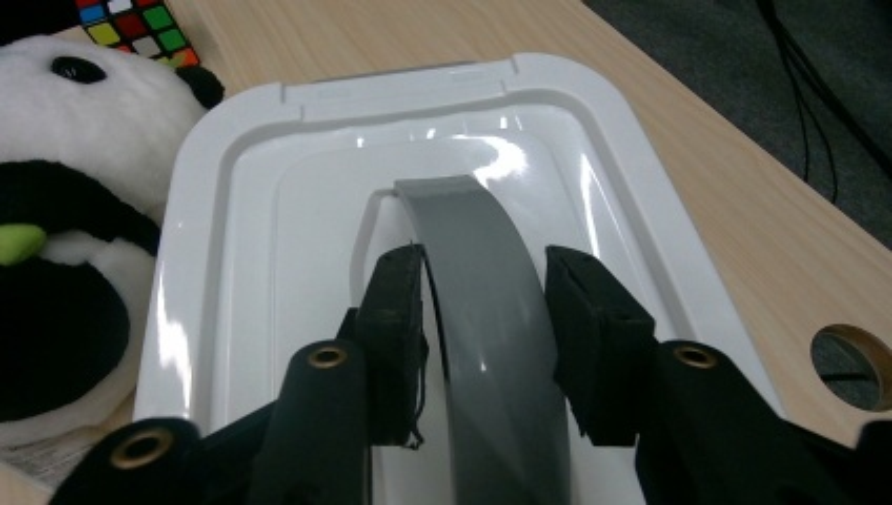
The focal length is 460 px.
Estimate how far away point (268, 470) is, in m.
0.049
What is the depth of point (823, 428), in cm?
24.5
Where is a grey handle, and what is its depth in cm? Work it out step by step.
Position in the image: (489, 316)
Endpoints: (446, 350), (549, 330)
Span in the image = sqrt((549 - 446)**2 + (350 - 330)**2) = 105 px
Physical span ~ 2.1 cm
Distance from the camera = focal length * physical span / span in the image = 460 * 2.1 / 105 = 9.2 cm
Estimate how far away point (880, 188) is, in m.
1.088
